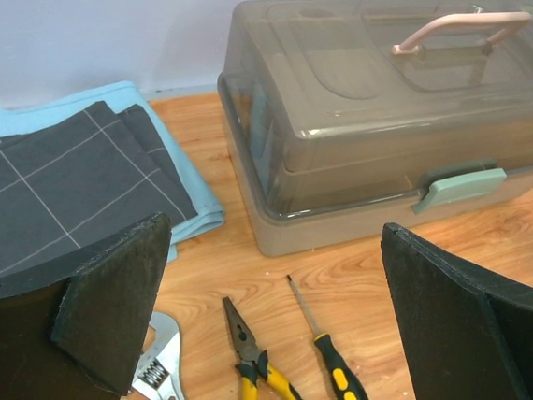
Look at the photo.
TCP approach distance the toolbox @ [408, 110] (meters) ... 0.151
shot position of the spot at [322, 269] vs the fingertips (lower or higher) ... lower
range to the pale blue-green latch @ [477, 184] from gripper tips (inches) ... 11.8
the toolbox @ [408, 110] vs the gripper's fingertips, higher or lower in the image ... higher
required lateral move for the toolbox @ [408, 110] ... right
